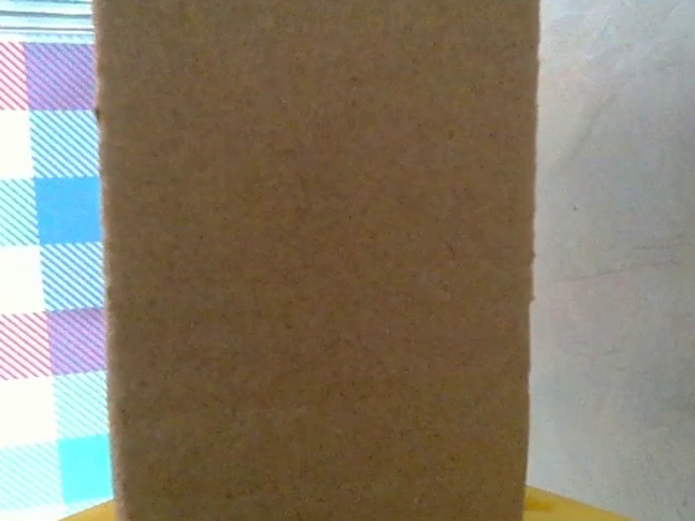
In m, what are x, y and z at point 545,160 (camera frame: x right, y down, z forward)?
(0.086, -0.043, 0.257)

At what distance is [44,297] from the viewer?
739 mm

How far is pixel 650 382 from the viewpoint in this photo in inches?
8.09

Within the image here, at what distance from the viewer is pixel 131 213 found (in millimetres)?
53

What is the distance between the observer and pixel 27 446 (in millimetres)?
728

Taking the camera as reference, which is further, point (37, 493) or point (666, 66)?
point (37, 493)

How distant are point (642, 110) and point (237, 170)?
192 mm

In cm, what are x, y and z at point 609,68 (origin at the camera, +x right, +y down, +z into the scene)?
(9.6, -7.1, 21.9)

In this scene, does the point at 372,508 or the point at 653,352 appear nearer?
the point at 372,508

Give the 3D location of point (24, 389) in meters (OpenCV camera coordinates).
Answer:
(-0.423, 0.169, 0.728)

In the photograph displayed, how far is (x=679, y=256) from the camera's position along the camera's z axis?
0.628 feet

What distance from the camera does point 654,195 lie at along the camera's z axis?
0.200 meters

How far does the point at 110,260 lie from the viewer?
2.10 inches

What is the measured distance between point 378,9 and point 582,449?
0.235 meters

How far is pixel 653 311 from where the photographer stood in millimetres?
203

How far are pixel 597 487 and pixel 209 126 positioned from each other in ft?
0.783

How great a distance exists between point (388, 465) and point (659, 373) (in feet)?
0.591

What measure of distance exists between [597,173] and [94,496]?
2.533 ft

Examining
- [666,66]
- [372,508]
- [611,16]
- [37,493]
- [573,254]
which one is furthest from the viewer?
[37,493]

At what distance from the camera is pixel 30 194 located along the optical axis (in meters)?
0.737

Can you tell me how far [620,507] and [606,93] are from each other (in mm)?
158

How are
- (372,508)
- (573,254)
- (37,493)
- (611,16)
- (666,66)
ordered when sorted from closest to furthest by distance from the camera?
(372,508) < (666,66) < (611,16) < (573,254) < (37,493)
